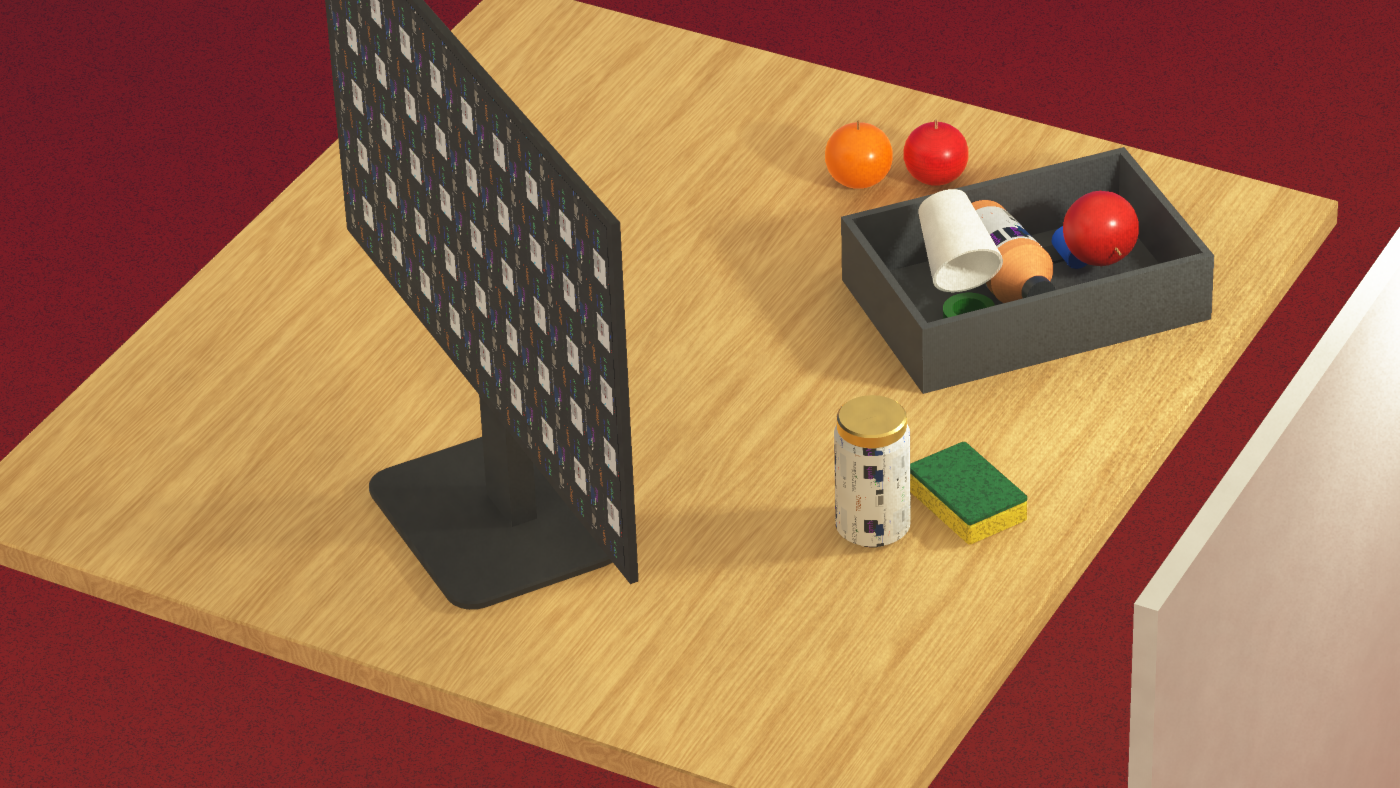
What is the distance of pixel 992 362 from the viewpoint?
4.286 metres

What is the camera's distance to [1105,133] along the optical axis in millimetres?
5911

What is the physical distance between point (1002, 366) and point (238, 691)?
1.177 m

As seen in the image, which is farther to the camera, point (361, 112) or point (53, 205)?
point (53, 205)

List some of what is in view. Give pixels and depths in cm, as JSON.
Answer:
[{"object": "sponge", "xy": [967, 492], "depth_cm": 410.9}, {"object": "jar", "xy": [872, 471], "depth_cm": 403.7}]

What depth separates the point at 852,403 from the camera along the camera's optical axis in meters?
4.055

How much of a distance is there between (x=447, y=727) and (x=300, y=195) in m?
0.732

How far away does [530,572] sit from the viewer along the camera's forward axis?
406.8 cm

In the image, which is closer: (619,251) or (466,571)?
(619,251)

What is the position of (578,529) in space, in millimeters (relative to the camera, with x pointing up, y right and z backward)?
(-122, -110, -4115)

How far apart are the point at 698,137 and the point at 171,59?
1661 millimetres

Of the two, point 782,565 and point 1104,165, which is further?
point 1104,165

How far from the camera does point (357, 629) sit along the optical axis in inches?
158.57

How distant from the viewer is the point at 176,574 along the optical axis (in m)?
4.097

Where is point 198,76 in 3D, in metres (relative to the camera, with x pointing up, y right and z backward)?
(0.425, -0.671, -6.088)

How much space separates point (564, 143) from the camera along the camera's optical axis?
4.632 metres

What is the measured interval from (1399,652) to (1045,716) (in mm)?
868

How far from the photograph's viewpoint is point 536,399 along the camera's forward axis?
391.7 centimetres
